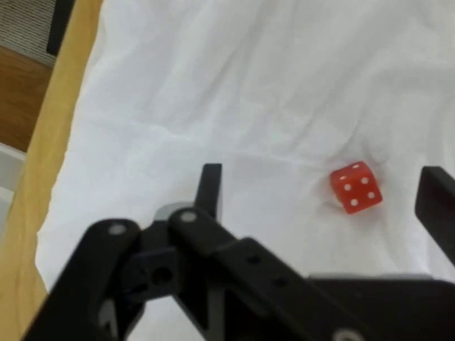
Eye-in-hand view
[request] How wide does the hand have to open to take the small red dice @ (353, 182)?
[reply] Looks like 1.7 cm.
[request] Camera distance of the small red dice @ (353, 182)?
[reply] 16.9 cm from the camera.
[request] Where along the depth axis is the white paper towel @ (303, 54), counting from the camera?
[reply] The camera is 16.6 cm from the white paper towel @ (303, 54).
